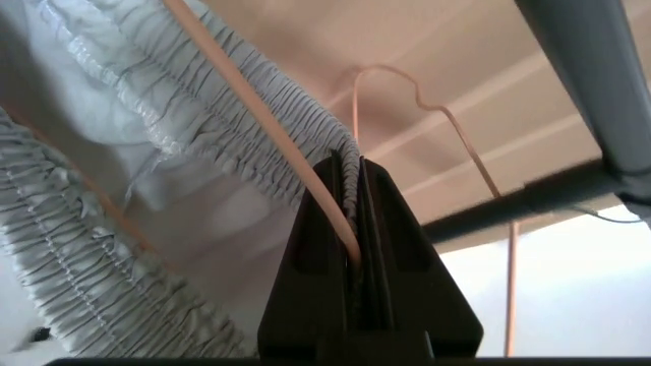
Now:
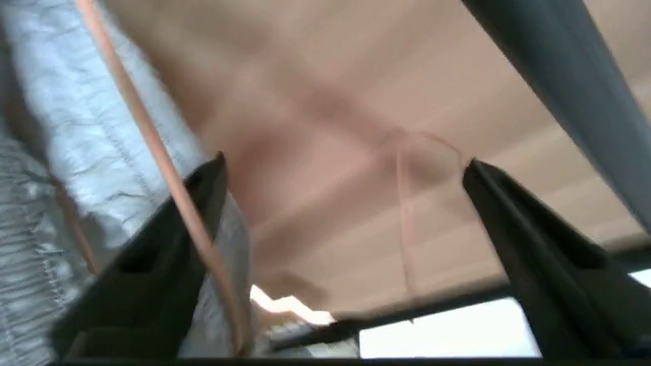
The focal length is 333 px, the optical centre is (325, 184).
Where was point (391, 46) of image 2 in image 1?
out of view
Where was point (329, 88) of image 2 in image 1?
[275, 22]
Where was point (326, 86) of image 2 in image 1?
[272, 19]
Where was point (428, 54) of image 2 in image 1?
out of view
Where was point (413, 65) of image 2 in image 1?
out of view
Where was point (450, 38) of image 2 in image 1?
out of view
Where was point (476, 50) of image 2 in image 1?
out of view
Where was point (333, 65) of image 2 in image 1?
out of view
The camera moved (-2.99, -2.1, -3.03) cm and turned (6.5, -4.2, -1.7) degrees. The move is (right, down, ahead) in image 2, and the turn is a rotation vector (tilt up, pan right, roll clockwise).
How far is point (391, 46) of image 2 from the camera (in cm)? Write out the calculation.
Match in image 1: out of view, so can't triangulate
Depth by eye ≈ 39.6 cm
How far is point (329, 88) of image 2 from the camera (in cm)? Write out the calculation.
Match in image 1: (275, 22)
Lens distortion: small
Corrected for the turn = (275, 22) rotated by (-6.5, 4.2, 1.7) degrees = (305, 67)
Parallax in x = 305 − 329 = -24 px
Pixels from centre = 305 − 325 = -20 px
Depth = (focal length × move right − pixels from centre × move ahead) ÷ parallax = (333 × (-2.99) − (-20) × (-3.03)) ÷ (-24) = (-995.67 − 60.6) ÷ (-24) = -1056.27 ÷ (-24) = 44.0 cm
